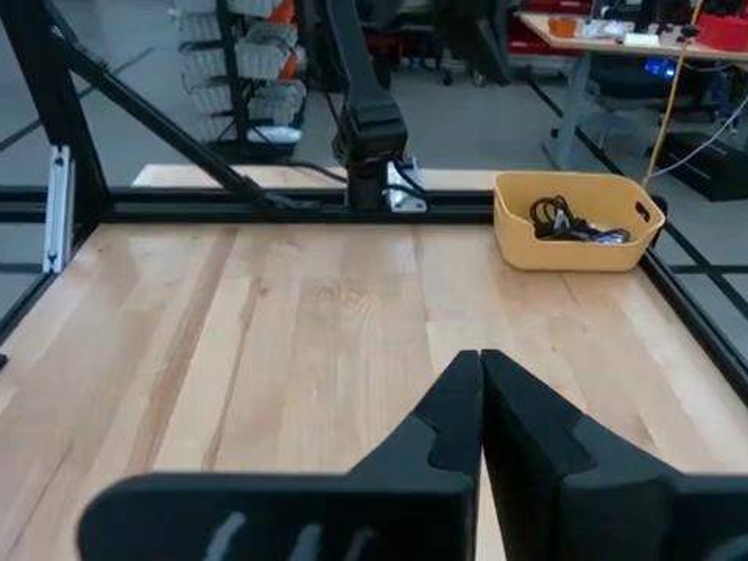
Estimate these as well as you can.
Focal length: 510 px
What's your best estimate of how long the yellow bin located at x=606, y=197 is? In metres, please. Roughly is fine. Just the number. 0.21
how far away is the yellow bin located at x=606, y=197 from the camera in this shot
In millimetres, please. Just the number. 698
